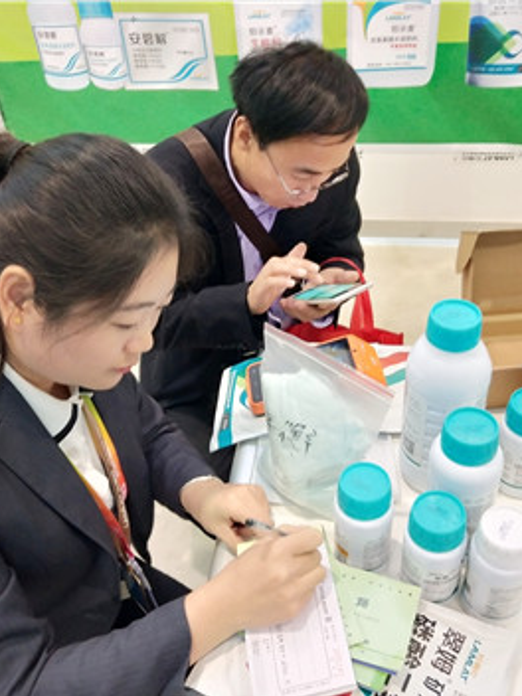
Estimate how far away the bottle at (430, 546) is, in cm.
84.7
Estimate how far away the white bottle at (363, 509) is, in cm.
87.8
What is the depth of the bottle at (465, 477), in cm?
87.6
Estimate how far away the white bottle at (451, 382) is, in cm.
92.8
